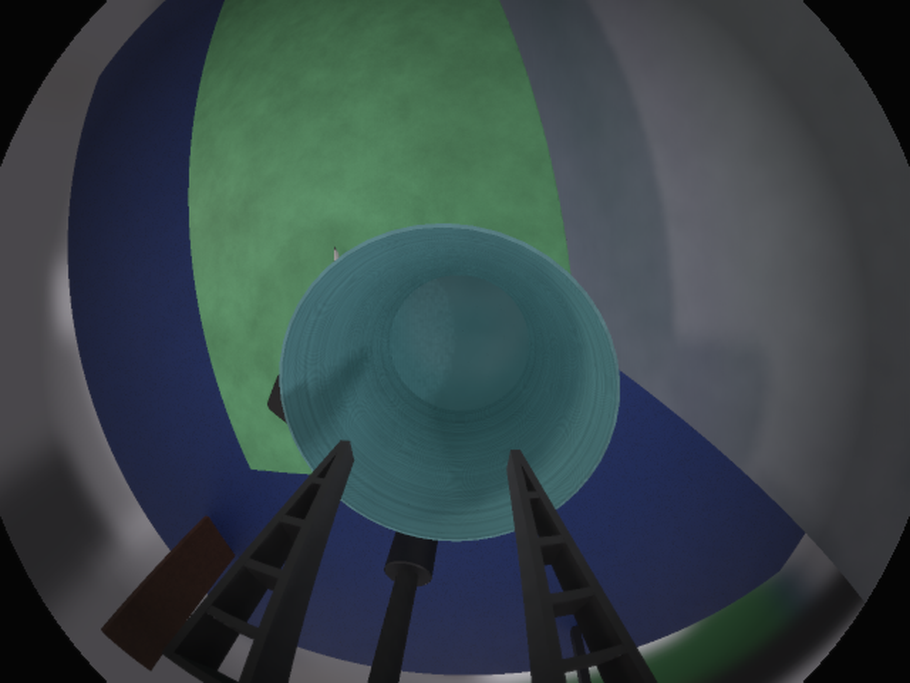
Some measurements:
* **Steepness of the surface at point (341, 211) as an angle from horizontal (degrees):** 0°
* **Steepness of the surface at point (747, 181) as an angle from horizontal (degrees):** 90°
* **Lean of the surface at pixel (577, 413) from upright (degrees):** 7°
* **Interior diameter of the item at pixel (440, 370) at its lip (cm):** 21.3 centimetres
